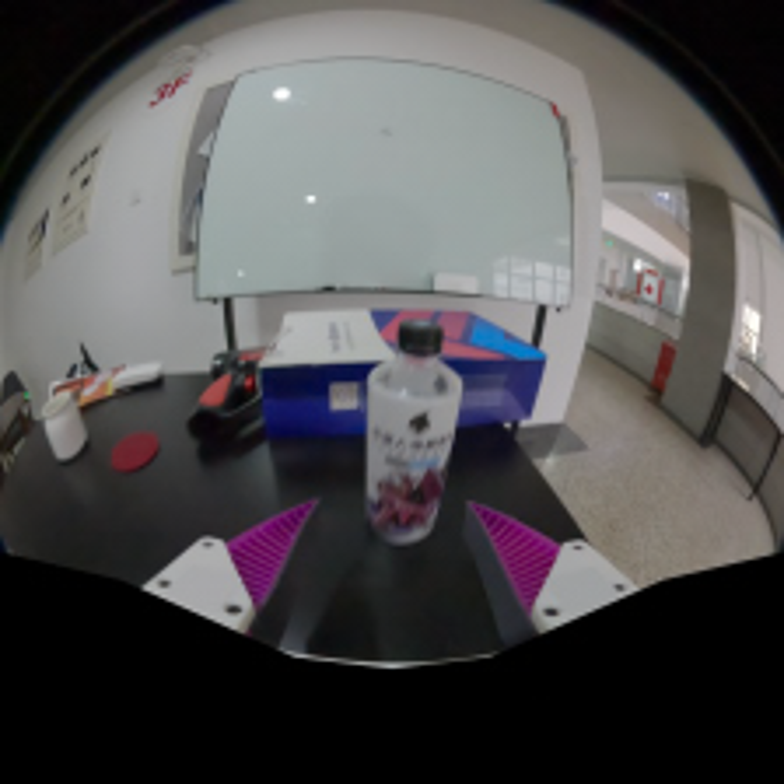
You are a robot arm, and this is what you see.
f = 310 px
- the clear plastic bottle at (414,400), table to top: 18.8 centimeters
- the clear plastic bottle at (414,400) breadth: 5.9 centimeters
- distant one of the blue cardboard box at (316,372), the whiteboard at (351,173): the whiteboard
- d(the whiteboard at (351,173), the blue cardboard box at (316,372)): 66.2 centimeters
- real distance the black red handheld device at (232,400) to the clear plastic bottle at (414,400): 32.1 centimeters
